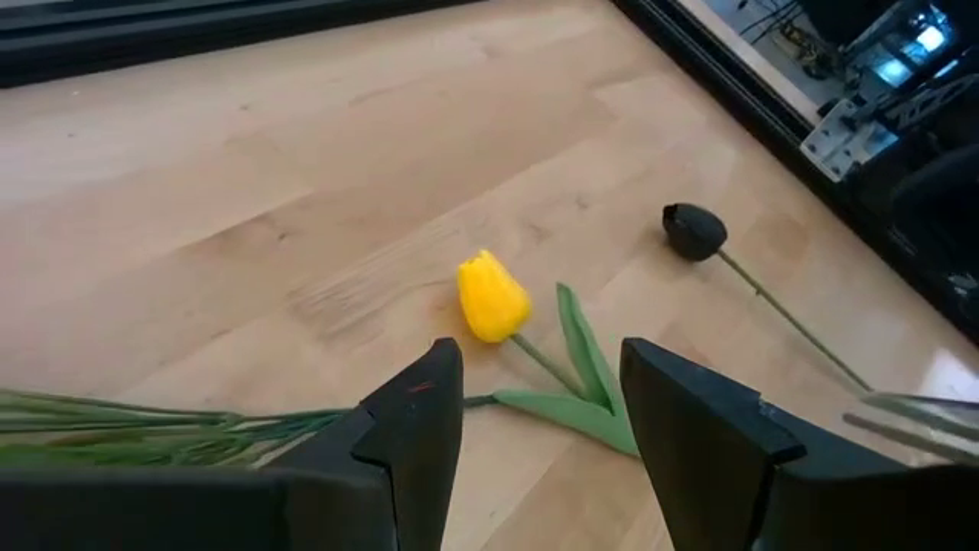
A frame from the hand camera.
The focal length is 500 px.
**Question:** In the camera image, with column numbers increasing rightward, does the dark bud at pixel 695,228 have a larger or smaller column number than the gripper?
**Answer:** larger

**Question:** Seen by the camera, which item is not farther right, the yellow bud at pixel 494,299 or the dark bud at pixel 695,228?
**Answer:** the yellow bud

